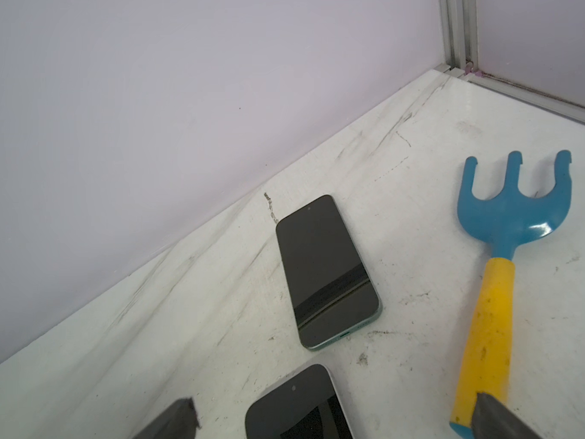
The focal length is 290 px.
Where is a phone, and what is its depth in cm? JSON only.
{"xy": [336, 302], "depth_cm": 23.8}
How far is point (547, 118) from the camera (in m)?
0.266
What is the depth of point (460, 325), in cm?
19.6
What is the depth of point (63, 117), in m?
0.307
